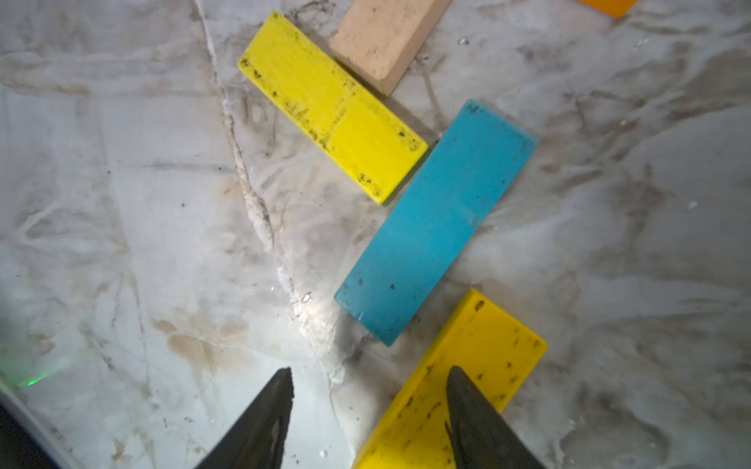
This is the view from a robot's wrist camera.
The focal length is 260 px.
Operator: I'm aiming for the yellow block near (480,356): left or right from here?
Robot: right
